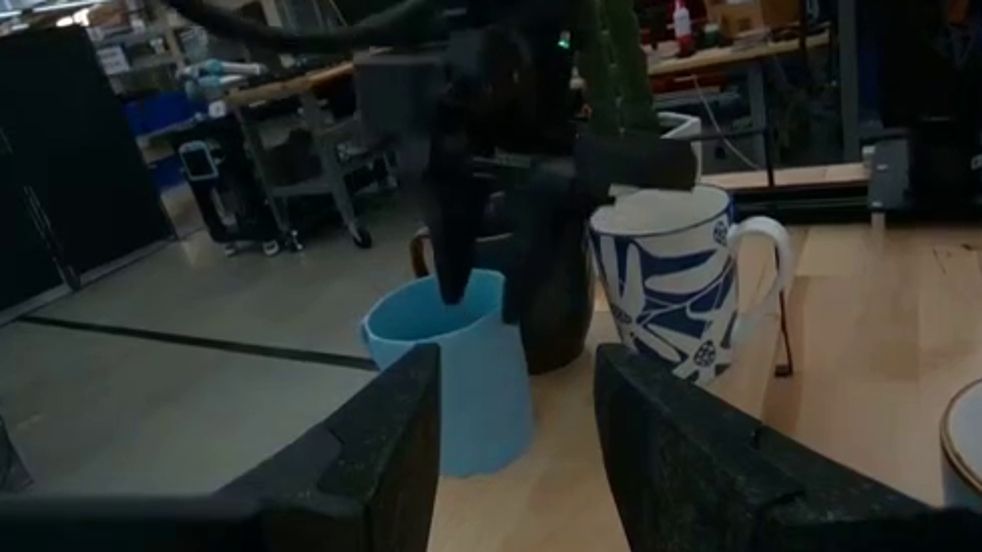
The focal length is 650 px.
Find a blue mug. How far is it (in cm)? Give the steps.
Pixel: (486, 400)
Endpoints: (424, 280), (483, 472)
Span in the image = √((483 - 424)² + (472 - 280)²) = 201 px
Physical span ≈ 12.0 cm
Distance = focal length · physical span / span in the image = 650 · 12.0 / 201 = 38.8 cm
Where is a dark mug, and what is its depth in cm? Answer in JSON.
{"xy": [557, 316], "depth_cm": 43.4}
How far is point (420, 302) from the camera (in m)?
0.405
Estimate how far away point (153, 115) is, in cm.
455.9
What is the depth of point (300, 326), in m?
2.915
